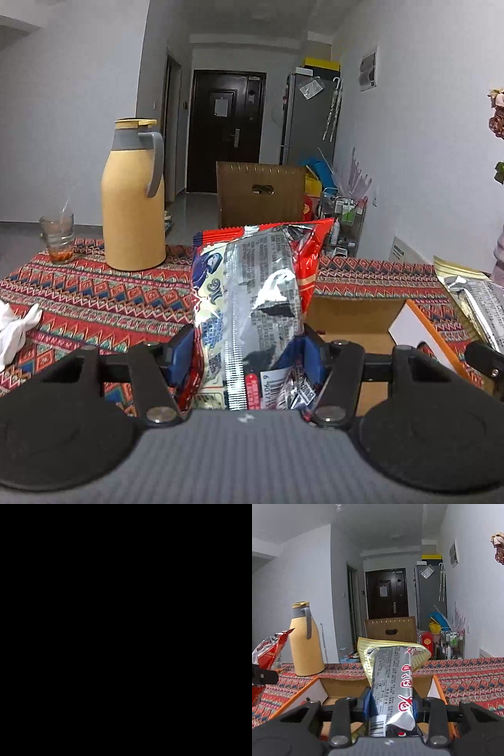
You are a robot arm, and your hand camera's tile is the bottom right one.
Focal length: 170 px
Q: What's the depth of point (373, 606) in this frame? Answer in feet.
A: Close to 16.5 feet.
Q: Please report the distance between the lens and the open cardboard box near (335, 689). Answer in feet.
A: It's roughly 1.5 feet from the lens.
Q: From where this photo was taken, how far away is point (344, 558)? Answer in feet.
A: 11.2 feet, roughly.
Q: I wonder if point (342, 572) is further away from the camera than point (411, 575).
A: no
